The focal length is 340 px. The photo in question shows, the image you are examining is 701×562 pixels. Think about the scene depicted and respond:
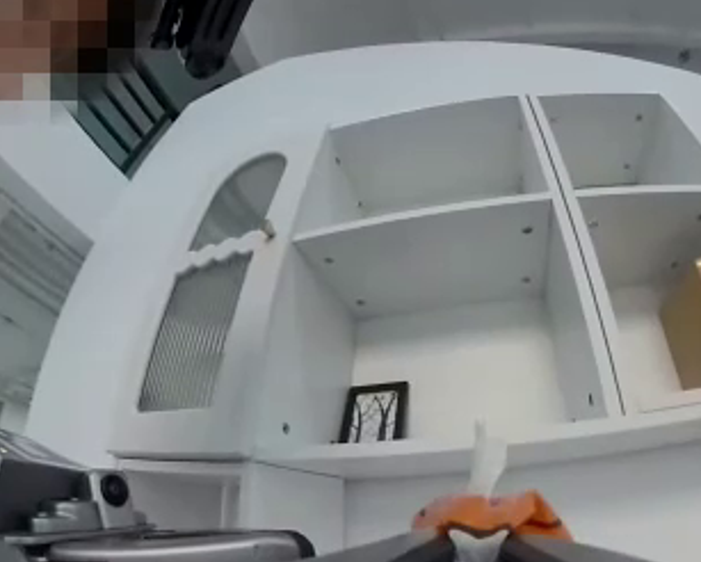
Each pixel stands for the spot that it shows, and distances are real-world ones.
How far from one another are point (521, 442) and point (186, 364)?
1.466 ft

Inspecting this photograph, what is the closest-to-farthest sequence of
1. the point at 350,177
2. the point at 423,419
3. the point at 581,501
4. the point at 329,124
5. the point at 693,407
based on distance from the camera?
the point at 693,407, the point at 581,501, the point at 423,419, the point at 329,124, the point at 350,177

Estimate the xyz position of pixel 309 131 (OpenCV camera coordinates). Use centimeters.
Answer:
(-9.3, -30.0, 72.8)

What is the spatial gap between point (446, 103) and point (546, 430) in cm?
61.1

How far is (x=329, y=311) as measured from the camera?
61.5cm

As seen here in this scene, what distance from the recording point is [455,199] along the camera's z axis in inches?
31.52

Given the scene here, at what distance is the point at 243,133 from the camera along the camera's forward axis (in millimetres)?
1621

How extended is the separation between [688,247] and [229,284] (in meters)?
0.733

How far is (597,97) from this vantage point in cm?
51.5

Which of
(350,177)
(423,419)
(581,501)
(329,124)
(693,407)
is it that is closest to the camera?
(693,407)

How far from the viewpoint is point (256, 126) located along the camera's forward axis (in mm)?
1603

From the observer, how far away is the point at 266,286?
494mm

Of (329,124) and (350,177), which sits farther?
(350,177)

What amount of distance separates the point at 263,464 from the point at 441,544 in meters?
0.351

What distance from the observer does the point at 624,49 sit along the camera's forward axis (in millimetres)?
2512

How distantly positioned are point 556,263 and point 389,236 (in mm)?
242

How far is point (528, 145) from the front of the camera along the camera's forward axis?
1.785ft

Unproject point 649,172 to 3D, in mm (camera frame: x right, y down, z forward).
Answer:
(588, -266, 538)

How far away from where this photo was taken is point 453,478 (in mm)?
451

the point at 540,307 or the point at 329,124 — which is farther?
the point at 329,124

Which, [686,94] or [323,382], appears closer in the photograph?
[323,382]

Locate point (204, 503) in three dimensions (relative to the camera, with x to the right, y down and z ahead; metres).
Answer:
(-0.281, 0.362, 0.548)

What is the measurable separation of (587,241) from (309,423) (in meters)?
0.448
